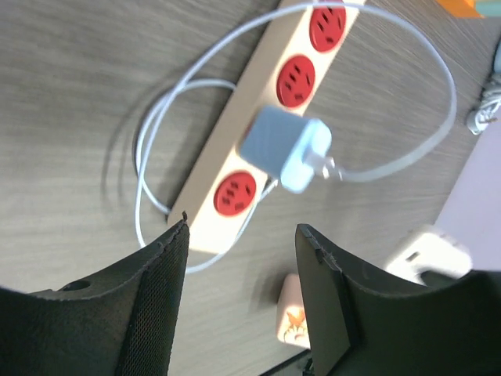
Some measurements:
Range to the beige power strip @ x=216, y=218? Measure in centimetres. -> 22.0 cm.
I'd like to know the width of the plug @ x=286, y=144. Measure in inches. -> It measures about 1.6 in.
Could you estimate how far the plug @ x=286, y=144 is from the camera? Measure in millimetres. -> It's roughly 178 mm from the lens.
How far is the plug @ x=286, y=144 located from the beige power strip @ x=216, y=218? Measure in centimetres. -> 7.7 cm
